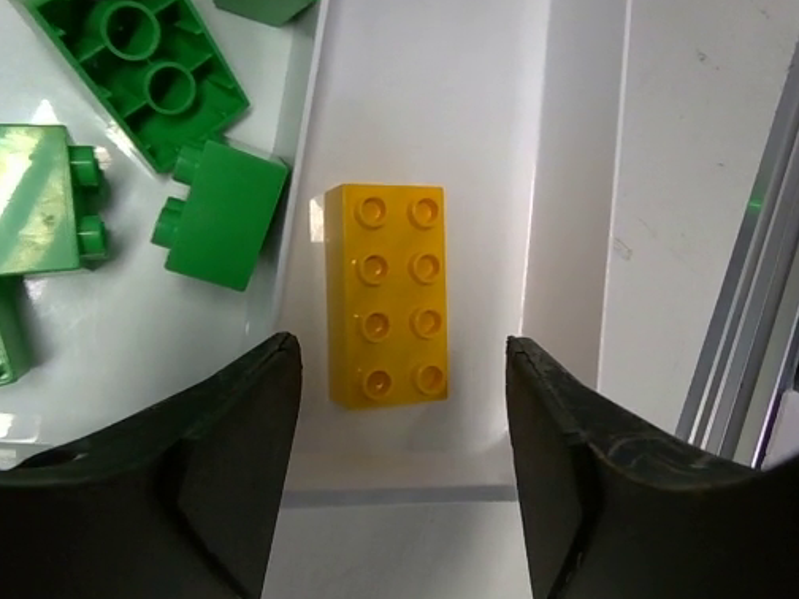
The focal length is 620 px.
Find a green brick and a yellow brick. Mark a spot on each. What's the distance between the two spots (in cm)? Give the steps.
Green brick: pixel (214, 230), depth ≈ 14.5 cm
Yellow brick: pixel (382, 227), depth ≈ 17.9 cm
Gap in the image plane ≈ 3.7 cm
Depth gap = 17.9 - 14.5 = 3.4 cm
Straight-line distance = √(gap in the image plane² + depth gap²) = √(3.7² + 3.4²) = 5.0 cm
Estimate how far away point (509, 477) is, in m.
0.20
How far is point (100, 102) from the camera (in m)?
0.14
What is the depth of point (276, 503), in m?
0.13
